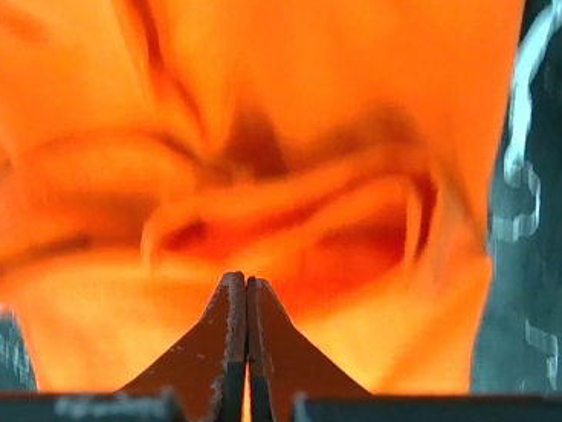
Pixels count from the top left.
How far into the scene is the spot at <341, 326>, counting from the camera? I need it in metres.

around 0.195 m

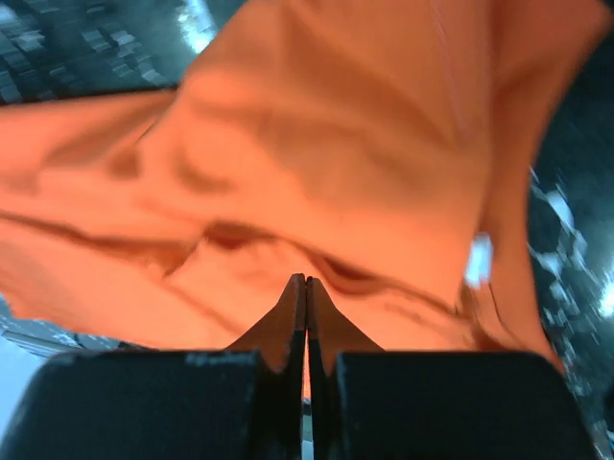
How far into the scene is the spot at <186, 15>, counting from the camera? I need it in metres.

around 0.130 m

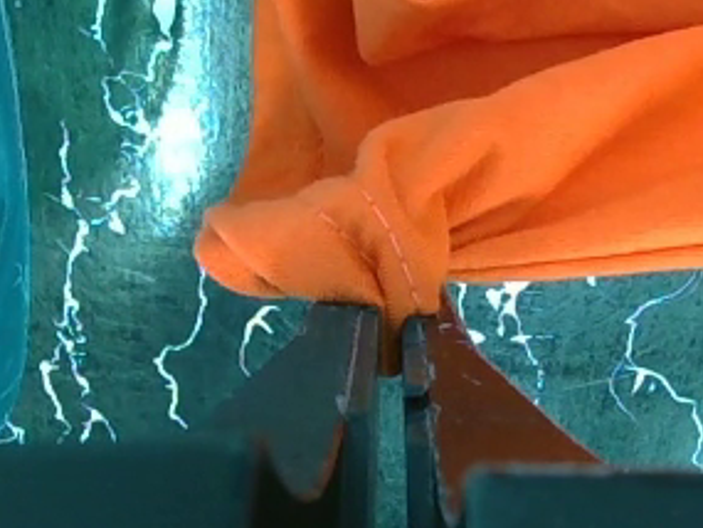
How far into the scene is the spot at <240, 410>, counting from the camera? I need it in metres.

around 0.093 m

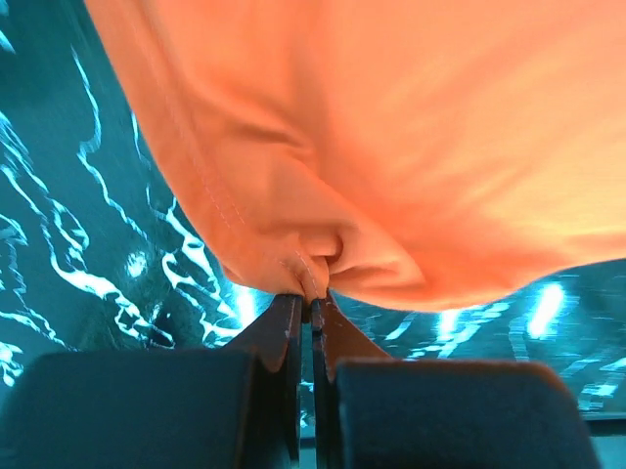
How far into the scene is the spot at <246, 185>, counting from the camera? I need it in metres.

around 0.154 m

